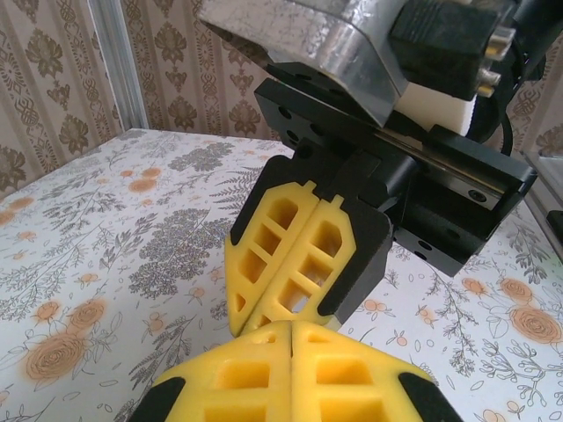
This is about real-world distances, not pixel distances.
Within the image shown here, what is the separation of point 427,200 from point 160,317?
25.9 cm

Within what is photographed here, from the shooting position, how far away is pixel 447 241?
13.6 centimetres

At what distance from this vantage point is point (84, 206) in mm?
462

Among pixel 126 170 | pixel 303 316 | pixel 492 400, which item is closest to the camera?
pixel 303 316

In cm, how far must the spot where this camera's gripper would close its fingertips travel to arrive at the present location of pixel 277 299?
2.7

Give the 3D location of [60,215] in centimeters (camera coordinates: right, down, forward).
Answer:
(-29.2, 0.6, 44.2)

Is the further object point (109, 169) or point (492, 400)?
point (109, 169)

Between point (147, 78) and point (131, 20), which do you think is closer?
point (131, 20)

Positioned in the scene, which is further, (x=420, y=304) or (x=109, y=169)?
(x=109, y=169)

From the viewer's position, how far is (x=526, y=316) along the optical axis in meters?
0.300

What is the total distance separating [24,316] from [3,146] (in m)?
0.338

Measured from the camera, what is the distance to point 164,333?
11.40 inches

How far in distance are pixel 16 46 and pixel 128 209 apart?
321 mm

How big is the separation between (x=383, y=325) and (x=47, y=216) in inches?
16.91

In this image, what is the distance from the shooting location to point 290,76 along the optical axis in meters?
0.131

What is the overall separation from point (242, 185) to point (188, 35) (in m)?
0.345

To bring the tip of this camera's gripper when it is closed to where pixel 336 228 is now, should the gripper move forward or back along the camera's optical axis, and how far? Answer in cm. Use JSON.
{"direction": "forward", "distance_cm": 2.1}

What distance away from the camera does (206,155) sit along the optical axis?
59.6 centimetres

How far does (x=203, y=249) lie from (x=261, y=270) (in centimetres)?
26.4

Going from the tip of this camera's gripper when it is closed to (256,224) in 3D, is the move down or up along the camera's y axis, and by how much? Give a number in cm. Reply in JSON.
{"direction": "up", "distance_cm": 3.0}

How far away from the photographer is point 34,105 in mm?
549

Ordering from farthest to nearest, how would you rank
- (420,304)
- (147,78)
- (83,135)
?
(147,78), (83,135), (420,304)

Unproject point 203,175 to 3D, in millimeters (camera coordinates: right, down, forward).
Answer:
(-126, -56, 534)

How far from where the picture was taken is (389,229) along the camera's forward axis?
4.20 inches

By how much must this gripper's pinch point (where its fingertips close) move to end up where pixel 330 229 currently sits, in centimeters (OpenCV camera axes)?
(1.4, -2.8, 2.4)

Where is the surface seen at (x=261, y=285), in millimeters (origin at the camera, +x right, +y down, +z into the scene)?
(-8, 27, 123)

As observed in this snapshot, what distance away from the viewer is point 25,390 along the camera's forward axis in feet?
0.816
